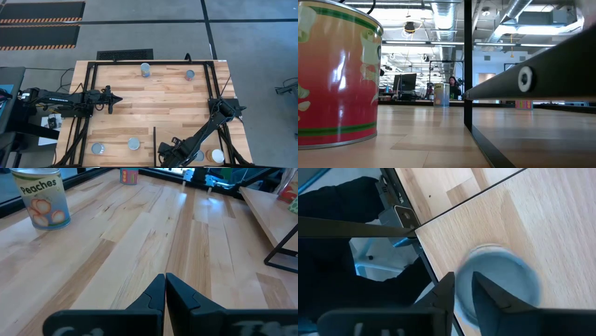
how much to nudge the hand left or right for the can @ (508, 284)
No need to be exact.

Measured sideways from the fingers, the position of the can @ (508, 284) is 47 millimetres right.

How far past the fingertips, in the pointing direction, is the can @ (508, 284)? No need to be exact.

The axial distance from the jaws to the can @ (508, 284) is 29 millimetres.

Please report the up or down distance, in the wrist camera image, between the gripper's pointing line and the can @ (508, 284). No need to be exact.

In the wrist camera image, the vertical offset of the can @ (508, 284) from the gripper's pointing line is 23 millimetres down.

